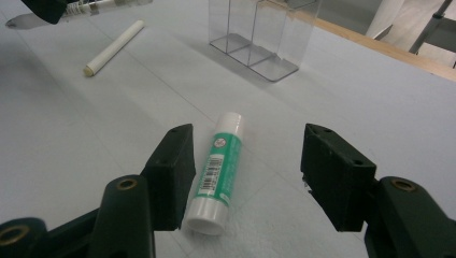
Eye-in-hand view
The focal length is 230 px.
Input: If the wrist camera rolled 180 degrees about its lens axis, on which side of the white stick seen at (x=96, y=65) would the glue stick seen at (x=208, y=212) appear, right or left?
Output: left
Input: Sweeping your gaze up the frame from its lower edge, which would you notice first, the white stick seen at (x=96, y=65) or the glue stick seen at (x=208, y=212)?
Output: the glue stick
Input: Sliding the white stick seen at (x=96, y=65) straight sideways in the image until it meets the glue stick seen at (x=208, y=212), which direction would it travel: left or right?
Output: right
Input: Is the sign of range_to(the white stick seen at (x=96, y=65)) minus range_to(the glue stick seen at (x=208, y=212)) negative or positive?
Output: positive
